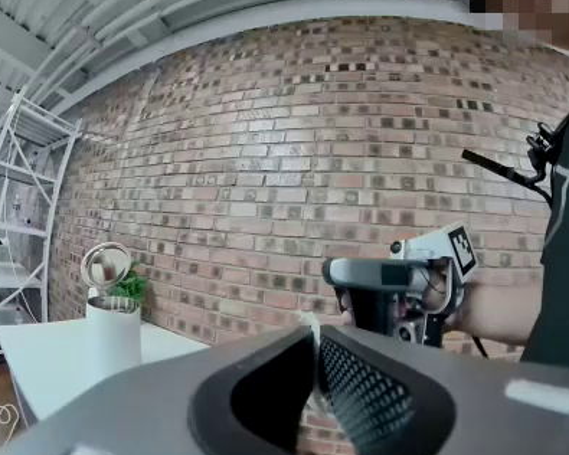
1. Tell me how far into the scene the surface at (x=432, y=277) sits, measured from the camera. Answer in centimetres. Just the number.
21.8
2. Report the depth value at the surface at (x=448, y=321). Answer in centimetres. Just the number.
23.7
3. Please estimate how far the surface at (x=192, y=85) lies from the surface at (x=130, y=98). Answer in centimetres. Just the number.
60.0
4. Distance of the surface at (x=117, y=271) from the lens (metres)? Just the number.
0.531
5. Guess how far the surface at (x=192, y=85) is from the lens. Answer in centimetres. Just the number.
102.0
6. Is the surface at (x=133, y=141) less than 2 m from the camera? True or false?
True.
